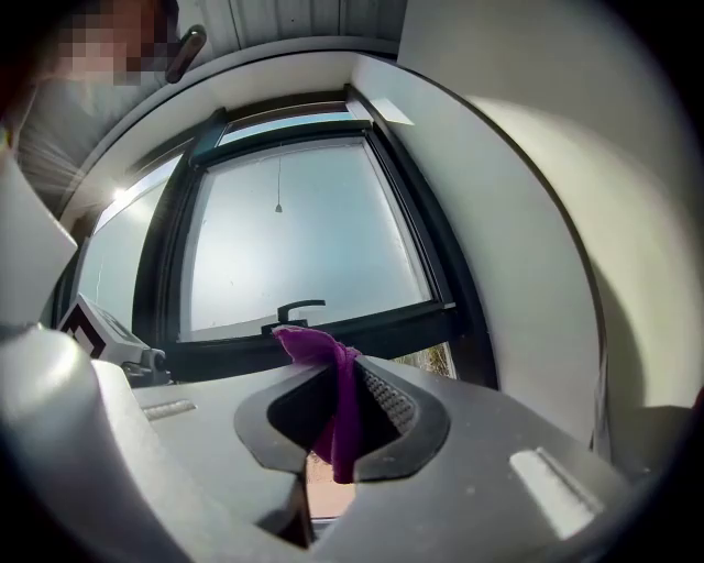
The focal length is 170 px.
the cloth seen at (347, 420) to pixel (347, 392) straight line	0.023 metres
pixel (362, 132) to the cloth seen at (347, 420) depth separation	0.507 metres
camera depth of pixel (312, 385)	0.075 metres
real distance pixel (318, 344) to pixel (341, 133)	0.836 metres
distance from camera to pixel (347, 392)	0.095 metres
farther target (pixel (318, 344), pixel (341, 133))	pixel (341, 133)
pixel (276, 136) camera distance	0.559 metres
